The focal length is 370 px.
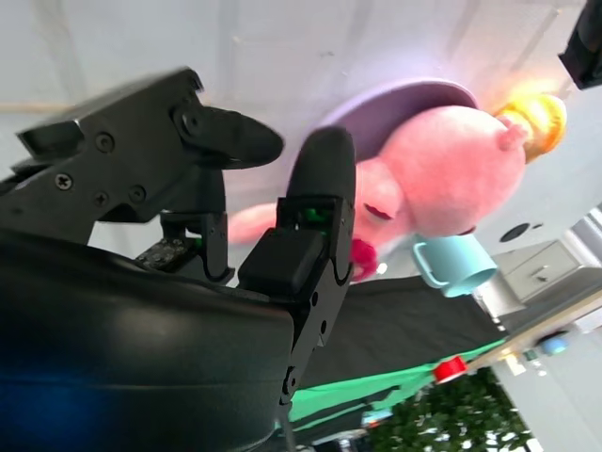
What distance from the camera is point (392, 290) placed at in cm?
99.7

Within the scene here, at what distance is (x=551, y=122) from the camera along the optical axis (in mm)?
342

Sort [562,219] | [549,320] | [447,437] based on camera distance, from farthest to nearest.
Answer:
[447,437]
[549,320]
[562,219]

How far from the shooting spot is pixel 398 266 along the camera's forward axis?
61.5cm

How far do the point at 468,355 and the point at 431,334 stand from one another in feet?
0.541

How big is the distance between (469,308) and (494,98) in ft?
2.720

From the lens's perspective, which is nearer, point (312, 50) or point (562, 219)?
point (312, 50)

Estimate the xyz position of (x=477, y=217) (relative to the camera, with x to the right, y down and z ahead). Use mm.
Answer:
(134, -8, 285)

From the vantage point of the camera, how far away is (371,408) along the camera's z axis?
128.8 cm

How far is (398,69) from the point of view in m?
0.290

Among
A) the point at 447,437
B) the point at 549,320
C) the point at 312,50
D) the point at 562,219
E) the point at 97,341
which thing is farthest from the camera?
the point at 447,437

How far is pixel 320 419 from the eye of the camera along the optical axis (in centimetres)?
113.4

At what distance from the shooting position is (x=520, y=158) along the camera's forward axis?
0.270 meters

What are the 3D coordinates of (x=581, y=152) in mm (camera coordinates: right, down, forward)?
(394, -108, 519)

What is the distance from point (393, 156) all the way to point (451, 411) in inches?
145.25

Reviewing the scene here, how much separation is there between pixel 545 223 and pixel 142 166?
786mm

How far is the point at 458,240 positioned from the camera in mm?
485

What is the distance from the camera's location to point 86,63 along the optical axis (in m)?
0.207

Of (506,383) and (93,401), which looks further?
(506,383)

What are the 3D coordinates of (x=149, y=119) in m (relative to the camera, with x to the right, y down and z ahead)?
(-0.034, -0.024, 0.081)

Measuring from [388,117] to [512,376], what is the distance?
89.02 inches

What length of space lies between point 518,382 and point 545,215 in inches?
70.63
